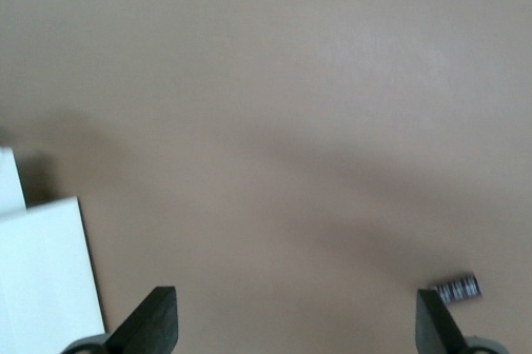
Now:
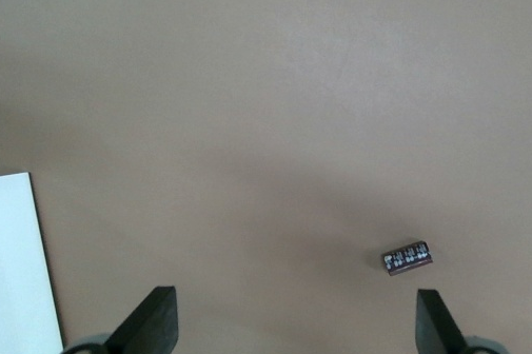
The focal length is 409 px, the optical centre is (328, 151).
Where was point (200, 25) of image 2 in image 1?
[238, 49]
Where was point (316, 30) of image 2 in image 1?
[357, 51]
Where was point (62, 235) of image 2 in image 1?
[109, 257]
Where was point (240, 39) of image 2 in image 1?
[279, 62]
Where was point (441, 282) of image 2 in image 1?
[491, 315]
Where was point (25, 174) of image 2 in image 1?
[74, 198]
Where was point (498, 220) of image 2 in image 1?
out of view
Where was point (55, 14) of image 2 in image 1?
[98, 41]
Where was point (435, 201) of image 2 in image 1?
[484, 230]
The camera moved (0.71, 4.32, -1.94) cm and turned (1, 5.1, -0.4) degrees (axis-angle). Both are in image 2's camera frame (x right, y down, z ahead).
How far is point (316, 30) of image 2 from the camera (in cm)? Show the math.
Same point in image 1: (357, 51)
Lens distortion: small
Corrected for the turn = (357, 51) rotated by (-1, -5.1, 0.4) degrees = (321, 59)
Disparity in y = 59 - 30 = 29 px
Pixels from centre = 59 - 151 = -92 px
Depth = (focal length * move down - pixels from centre * move ahead) / disparity = (409 * 4.32 - (-92) * (-1.94)) / 29 = (1766.88 - 178.48) / 29 = 1588.4 / 29 = 54.8 cm
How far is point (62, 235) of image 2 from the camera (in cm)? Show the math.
Same point in image 1: (109, 257)
Lens distortion: small
Corrected for the turn = (109, 257) rotated by (-1, -5.1, 0.4) degrees = (58, 269)
Disparity in y = 269 - 235 = 34 px
Pixels from centre = 269 - 151 = 118 px
Depth = (focal length * move down - pixels from centre * move ahead) / disparity = (409 * 4.32 - 118 * (-1.94)) / 34 = (1766.88 - (-228.92)) / 34 = 1995.8 / 34 = 58.7 cm
